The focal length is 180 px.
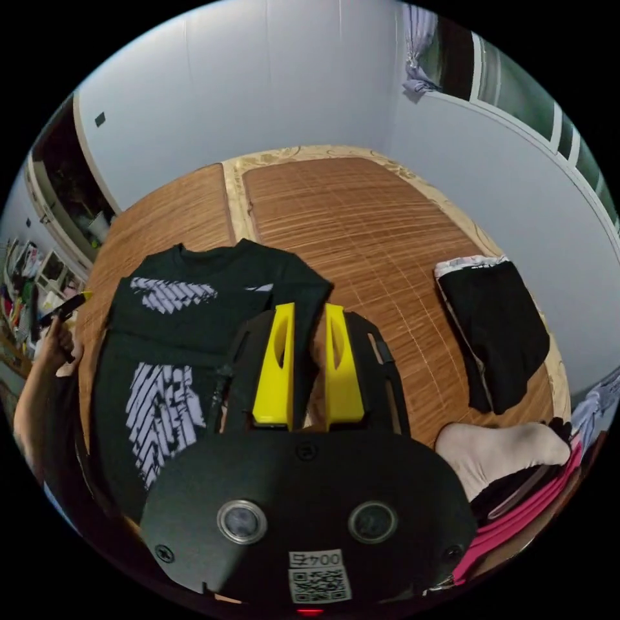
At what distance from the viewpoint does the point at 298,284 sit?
366 mm

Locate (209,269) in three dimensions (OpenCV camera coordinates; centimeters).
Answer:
(-25.9, -11.5, 40.5)

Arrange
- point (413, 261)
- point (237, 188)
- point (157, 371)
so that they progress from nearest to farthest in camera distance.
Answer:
point (157, 371) < point (413, 261) < point (237, 188)

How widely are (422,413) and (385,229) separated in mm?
472

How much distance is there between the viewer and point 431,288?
383 millimetres

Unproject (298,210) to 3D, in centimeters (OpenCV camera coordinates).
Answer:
(-4.1, -32.2, 49.9)

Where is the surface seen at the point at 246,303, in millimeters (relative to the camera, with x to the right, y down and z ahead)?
(-136, -23, 357)

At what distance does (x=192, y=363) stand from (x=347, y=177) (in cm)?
81.4

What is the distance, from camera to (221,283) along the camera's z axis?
1.258ft

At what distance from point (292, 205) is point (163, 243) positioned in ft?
1.564

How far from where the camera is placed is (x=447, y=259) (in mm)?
425

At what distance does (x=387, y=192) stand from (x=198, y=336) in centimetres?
76.6

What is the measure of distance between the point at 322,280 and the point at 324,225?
8.08 inches

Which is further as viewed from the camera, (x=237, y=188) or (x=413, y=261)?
(x=237, y=188)

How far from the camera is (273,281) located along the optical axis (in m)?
0.375

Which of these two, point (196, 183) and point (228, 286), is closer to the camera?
point (228, 286)

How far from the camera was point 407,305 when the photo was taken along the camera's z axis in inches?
14.26

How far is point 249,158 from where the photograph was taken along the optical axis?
2.481 feet

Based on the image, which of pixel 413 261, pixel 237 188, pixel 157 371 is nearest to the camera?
pixel 157 371

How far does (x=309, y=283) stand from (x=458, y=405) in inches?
16.22

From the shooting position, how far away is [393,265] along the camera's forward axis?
406 millimetres

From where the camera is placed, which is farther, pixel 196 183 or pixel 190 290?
pixel 196 183

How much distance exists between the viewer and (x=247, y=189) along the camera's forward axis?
0.580m
